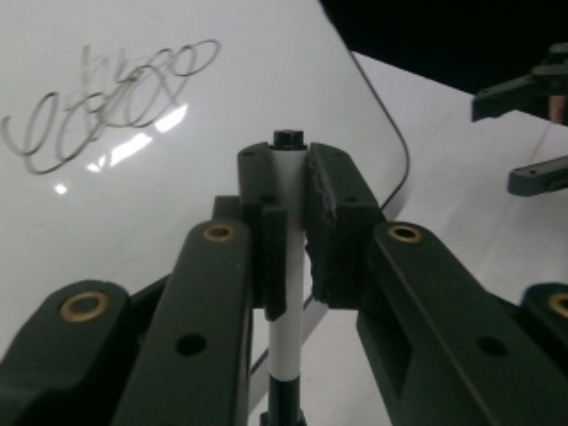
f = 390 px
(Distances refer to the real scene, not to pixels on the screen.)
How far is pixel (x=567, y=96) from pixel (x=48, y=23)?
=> I get 12.7 inches.
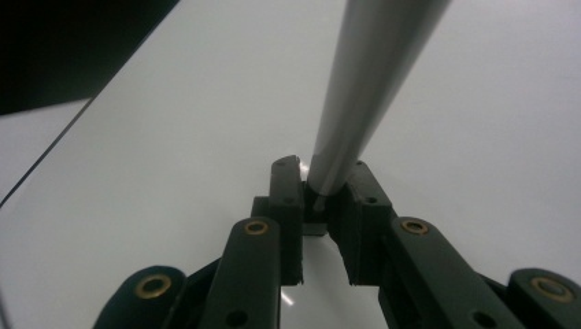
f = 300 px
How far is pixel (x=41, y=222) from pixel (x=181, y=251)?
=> I get 4.3 inches.
